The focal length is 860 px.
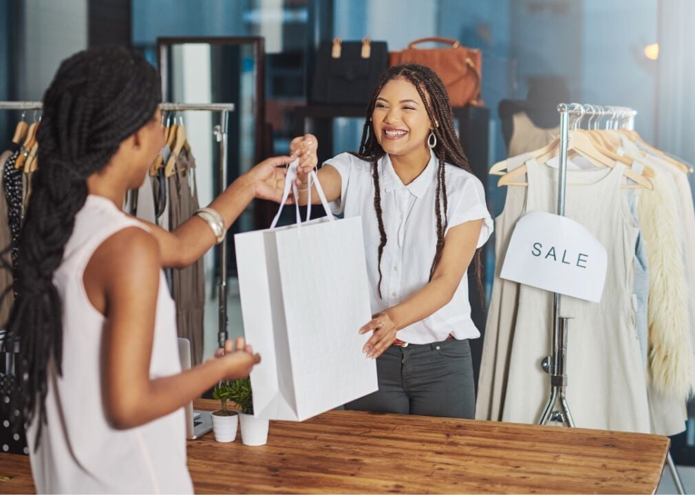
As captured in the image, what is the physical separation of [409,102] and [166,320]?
118cm

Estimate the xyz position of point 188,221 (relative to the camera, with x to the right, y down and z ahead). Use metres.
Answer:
(-0.30, -0.05, 1.65)

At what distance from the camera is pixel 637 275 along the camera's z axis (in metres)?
2.93

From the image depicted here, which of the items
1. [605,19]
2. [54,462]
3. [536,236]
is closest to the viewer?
[54,462]

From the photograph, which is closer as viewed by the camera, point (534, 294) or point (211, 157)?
point (534, 294)

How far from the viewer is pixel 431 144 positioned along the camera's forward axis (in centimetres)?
234

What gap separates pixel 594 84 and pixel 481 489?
284 centimetres

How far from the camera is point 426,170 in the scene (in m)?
2.32

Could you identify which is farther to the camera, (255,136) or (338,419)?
(255,136)

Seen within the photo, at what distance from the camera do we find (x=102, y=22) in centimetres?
450

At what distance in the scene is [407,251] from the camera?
7.50 ft

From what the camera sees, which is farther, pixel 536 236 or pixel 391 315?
pixel 536 236

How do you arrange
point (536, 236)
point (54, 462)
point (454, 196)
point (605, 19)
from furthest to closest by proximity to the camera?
point (605, 19) > point (536, 236) > point (454, 196) > point (54, 462)

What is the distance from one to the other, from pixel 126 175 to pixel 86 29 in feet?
11.7

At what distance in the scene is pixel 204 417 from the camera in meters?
2.06

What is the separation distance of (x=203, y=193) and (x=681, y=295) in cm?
234

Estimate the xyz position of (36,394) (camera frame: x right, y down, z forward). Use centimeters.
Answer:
(-44, 21, 122)

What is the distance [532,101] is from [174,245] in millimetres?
2890

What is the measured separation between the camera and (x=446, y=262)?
217 cm

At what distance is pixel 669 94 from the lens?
392cm

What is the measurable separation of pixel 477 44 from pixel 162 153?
161 centimetres

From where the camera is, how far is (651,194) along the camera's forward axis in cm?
295

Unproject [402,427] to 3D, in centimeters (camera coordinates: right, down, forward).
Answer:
(13, 41, 199)
